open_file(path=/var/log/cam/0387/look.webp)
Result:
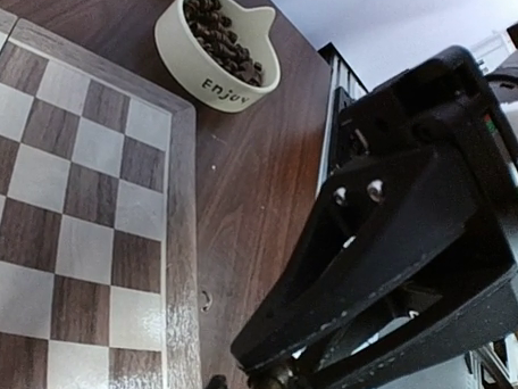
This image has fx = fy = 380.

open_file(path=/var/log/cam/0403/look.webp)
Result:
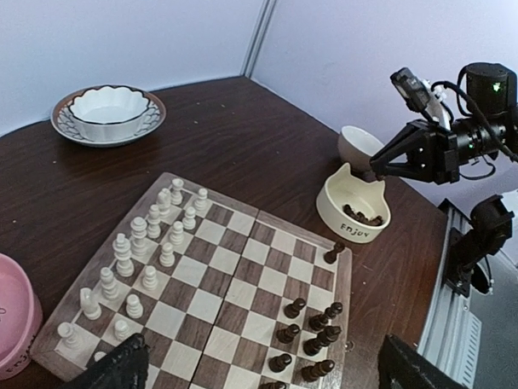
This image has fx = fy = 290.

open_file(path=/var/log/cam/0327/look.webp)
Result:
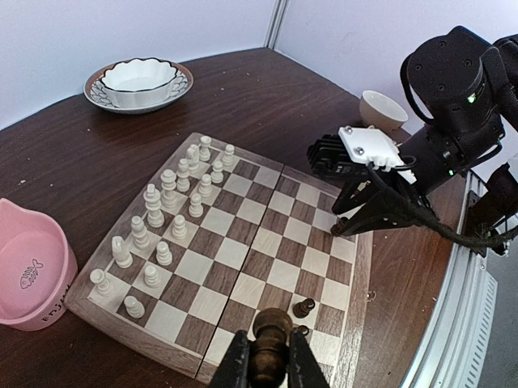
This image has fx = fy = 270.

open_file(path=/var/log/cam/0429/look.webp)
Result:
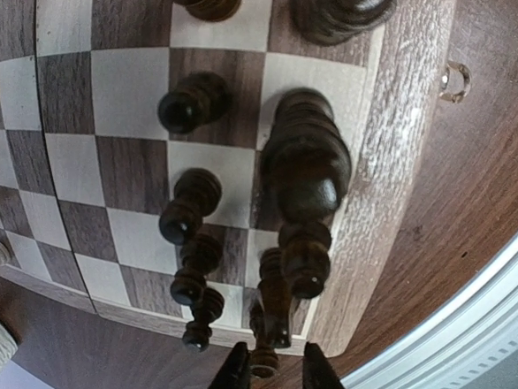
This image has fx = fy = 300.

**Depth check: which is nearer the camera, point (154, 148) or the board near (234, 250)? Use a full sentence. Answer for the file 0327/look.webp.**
For point (154, 148) versus the board near (234, 250), closer to the camera is the board near (234, 250).

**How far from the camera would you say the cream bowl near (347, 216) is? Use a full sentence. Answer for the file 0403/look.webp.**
Looking through the camera, the cream bowl near (347, 216) is about 0.449 m away.

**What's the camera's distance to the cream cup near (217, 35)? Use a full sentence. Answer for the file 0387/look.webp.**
The cream cup near (217, 35) lies at roughly 0.340 m from the camera.

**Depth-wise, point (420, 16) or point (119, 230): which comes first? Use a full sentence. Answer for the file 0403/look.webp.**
For point (420, 16) versus point (119, 230), closer to the camera is point (119, 230).

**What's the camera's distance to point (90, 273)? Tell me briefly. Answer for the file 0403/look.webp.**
In camera coordinates, point (90, 273) has a depth of 0.247 m.

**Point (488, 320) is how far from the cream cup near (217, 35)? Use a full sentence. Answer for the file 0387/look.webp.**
Going straight from the cream cup near (217, 35) to point (488, 320) covers 0.326 m.

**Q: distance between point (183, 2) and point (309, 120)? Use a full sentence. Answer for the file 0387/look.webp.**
A straight line from point (183, 2) to point (309, 120) would be 0.218 m long.

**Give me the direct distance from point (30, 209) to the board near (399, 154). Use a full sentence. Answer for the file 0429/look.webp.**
A string stretched from point (30, 209) to the board near (399, 154) would measure 0.164 m.

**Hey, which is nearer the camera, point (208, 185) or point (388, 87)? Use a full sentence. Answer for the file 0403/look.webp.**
Of point (208, 185) and point (388, 87), the camera is closer to point (208, 185).

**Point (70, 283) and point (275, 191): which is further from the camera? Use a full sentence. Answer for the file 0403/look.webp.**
Of point (70, 283) and point (275, 191), the camera is farther from point (275, 191).

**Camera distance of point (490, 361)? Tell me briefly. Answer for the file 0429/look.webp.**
The depth at point (490, 361) is 0.174 m.

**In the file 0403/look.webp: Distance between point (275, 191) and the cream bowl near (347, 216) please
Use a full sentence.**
The distance separating point (275, 191) and the cream bowl near (347, 216) is roughly 0.125 m.

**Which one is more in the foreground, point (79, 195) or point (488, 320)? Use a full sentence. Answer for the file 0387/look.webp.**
Measured from the camera, the closer of point (79, 195) and point (488, 320) is point (488, 320).

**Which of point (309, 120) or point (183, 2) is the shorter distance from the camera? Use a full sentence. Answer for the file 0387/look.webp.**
Measured from the camera, the closer of point (309, 120) and point (183, 2) is point (183, 2).

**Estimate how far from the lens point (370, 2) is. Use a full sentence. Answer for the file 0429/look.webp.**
From where the picture was taken, point (370, 2) is about 0.033 m away.

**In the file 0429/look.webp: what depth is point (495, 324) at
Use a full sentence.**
Relative to the camera, point (495, 324) sits at a depth of 0.152 m.

